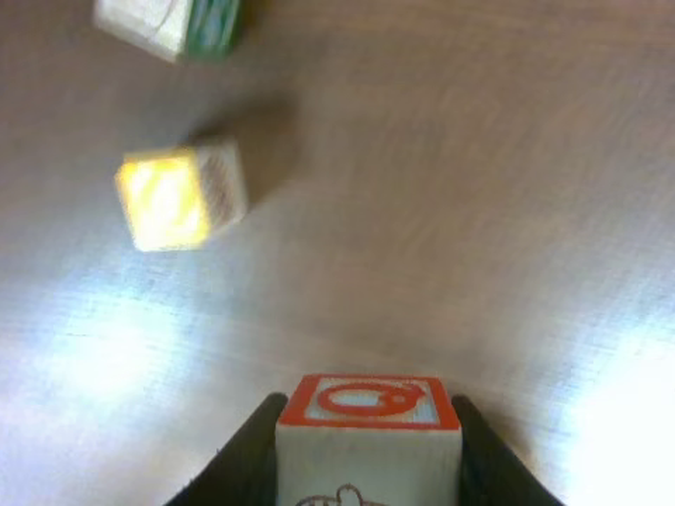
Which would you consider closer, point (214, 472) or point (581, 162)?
point (214, 472)

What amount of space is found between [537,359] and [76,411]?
259 mm

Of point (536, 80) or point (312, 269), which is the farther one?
point (312, 269)

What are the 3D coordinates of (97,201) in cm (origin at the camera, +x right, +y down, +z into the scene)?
(-11.0, -2.4, 21.5)

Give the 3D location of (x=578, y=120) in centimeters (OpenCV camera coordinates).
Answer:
(8.0, -4.4, 14.5)

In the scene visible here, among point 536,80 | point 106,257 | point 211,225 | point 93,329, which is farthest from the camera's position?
point 93,329

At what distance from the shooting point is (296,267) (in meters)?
0.20

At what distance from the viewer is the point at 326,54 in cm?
16.1

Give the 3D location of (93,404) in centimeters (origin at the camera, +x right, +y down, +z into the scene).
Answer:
(-14.0, 8.7, 27.0)

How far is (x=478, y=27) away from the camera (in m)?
0.14

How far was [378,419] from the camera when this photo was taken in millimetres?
83

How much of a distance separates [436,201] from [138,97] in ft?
0.42

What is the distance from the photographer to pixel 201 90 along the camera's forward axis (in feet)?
0.59

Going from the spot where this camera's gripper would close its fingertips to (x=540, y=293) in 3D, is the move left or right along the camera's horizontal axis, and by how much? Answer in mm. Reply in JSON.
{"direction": "right", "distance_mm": 72}

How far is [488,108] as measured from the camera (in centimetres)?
15.2

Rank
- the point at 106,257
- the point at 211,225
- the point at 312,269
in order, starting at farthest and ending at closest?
1. the point at 106,257
2. the point at 312,269
3. the point at 211,225

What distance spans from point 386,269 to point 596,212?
3.15 inches

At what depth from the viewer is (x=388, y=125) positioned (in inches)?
6.47

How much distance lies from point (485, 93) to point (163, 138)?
12.9 centimetres

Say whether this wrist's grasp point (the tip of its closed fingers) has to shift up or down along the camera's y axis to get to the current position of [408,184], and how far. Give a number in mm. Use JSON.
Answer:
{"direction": "up", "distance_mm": 60}

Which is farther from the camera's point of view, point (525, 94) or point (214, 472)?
point (525, 94)

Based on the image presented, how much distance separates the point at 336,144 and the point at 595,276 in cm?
10.7

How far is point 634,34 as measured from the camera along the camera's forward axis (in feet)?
0.43

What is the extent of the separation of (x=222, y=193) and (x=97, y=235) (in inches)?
3.38

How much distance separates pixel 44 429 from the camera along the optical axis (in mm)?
294

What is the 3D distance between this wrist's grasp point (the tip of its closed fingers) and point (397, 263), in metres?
0.09

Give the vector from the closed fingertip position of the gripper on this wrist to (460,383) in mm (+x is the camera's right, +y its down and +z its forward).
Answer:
(48, 22, 99)
